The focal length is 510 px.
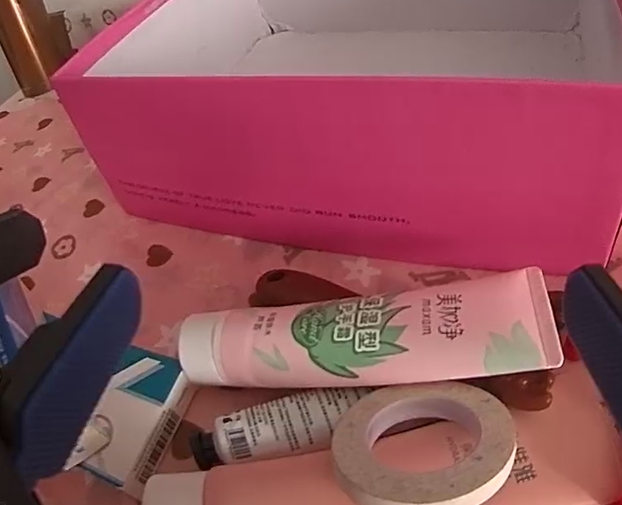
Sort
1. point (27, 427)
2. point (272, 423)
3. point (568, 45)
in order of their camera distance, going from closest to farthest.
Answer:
point (27, 427) → point (272, 423) → point (568, 45)

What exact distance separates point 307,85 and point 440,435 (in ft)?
0.447

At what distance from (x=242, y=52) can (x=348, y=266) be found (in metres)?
0.256

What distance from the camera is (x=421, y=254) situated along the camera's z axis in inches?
9.39

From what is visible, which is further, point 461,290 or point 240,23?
point 240,23

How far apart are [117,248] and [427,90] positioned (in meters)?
0.215

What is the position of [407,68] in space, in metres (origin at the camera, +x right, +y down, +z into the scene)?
(0.072, -0.136, 0.355)

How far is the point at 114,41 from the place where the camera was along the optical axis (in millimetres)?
282

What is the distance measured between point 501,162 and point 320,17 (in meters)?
0.298

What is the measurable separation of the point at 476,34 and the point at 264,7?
195mm

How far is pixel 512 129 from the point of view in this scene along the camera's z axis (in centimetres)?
16.4

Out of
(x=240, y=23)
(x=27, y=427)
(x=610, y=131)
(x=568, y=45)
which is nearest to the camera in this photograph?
(x=27, y=427)

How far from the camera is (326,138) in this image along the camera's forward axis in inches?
7.83

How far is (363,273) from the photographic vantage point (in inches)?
9.79

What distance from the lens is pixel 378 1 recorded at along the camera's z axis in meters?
0.377

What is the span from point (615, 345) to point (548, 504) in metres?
0.091

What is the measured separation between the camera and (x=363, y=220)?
23.3 centimetres

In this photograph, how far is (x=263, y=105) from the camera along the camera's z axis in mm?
197

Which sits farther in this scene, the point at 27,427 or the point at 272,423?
the point at 272,423

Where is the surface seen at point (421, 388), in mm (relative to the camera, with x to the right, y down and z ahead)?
(38, 49, 173)

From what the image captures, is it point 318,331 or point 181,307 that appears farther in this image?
point 181,307

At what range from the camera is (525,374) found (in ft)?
0.554

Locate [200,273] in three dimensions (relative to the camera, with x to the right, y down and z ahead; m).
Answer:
(-0.059, 0.013, 0.272)
